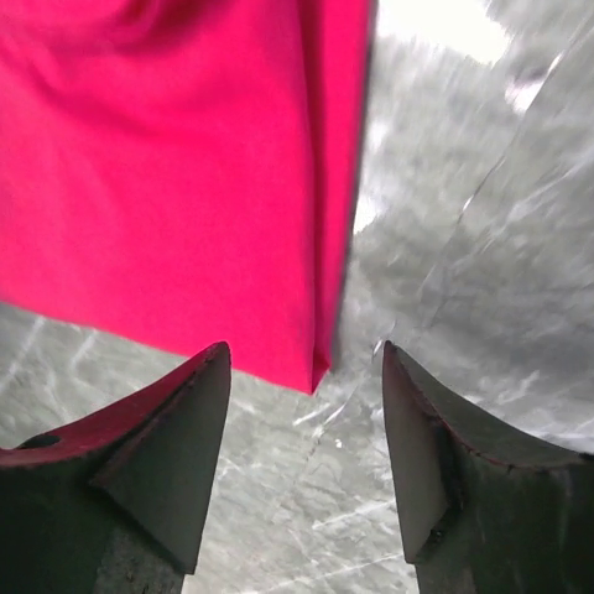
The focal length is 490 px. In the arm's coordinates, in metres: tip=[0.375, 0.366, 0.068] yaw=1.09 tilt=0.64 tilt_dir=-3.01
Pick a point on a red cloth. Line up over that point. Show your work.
Red cloth: at (140, 161)
Going straight down, the gripper lands at: (359, 299)
Offset right in the picture ≈ -0.088 m
Offset up in the picture ≈ 0.051 m
Picture right, in the arm's axes = (cos(yaw), sin(yaw)) = (cos(1.09), sin(1.09)) = (0.462, 0.887)
Picture up, in the arm's axes = (-sin(yaw), cos(yaw)) = (-0.887, 0.462)
Move = offset right * picture right + offset up * picture up = -0.088 * (0.462, 0.887) + 0.051 * (-0.887, 0.462) = (-0.086, -0.054) m
Target = tip + move = (0.375, 0.366) + (-0.086, -0.054) = (0.289, 0.312) m
Distance to move = sqrt((-0.086)^2 + (-0.054)^2) = 0.102 m
Lined up before moving (within 0.02 m)? 0.102 >= 0.02, so no
